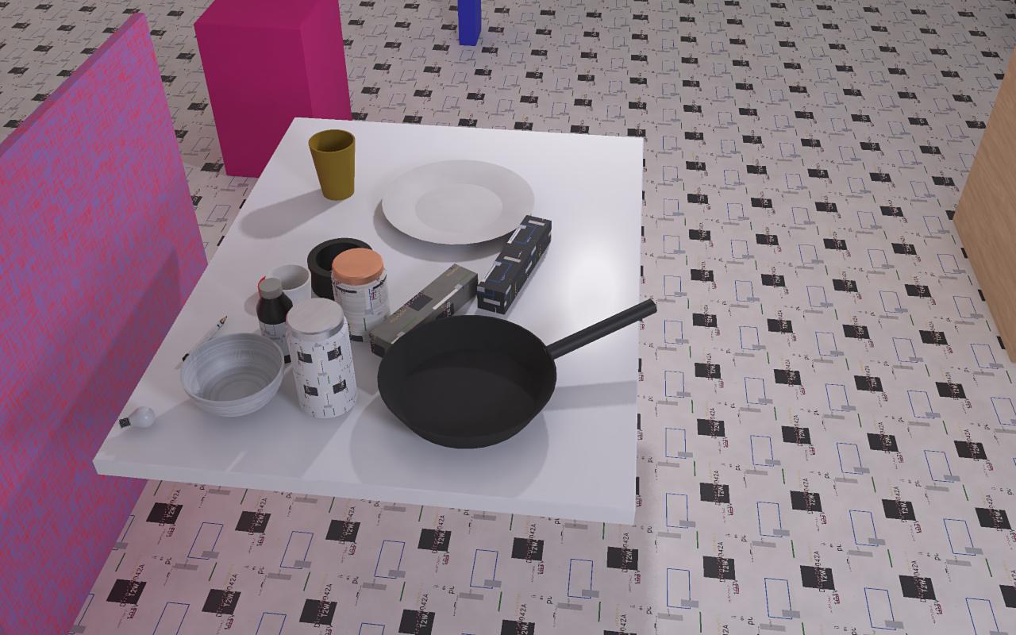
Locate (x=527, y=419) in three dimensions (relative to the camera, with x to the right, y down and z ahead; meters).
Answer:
(0.025, 0.130, 1.222)

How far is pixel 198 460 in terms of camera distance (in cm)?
122.9

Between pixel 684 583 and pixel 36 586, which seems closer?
pixel 36 586

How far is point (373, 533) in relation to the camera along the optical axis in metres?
1.884

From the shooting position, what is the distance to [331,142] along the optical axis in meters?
1.680

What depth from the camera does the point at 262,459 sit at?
4.038ft

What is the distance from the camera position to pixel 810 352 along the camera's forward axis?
2286 millimetres

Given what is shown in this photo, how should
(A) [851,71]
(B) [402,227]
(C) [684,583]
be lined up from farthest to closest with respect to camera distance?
(A) [851,71] → (C) [684,583] → (B) [402,227]

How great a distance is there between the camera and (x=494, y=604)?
1.762 m

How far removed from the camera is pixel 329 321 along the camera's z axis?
1.203 m

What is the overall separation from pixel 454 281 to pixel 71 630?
0.970 metres

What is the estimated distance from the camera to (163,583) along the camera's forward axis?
1.795 metres

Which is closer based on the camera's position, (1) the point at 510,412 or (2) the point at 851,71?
(1) the point at 510,412

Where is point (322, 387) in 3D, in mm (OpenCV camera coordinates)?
(-239, 91, 1241)

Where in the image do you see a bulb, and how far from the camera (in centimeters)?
[139, 417], 125.4 centimeters

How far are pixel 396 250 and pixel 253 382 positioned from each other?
1.173 feet

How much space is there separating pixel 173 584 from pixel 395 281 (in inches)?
30.17

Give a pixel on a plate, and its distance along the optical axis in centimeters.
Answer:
[458, 202], 167.6 centimeters

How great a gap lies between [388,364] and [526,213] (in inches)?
17.16
